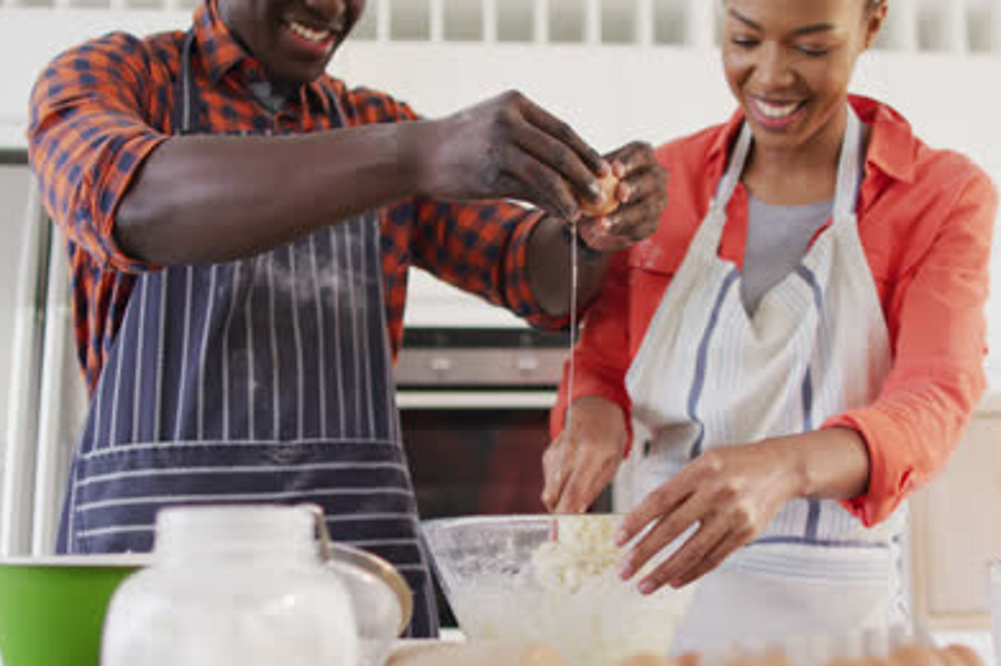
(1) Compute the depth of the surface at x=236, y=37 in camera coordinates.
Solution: 1.76 meters
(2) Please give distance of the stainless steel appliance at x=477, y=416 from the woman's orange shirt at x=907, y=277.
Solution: 1.20 meters
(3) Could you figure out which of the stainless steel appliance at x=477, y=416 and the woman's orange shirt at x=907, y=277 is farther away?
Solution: The stainless steel appliance
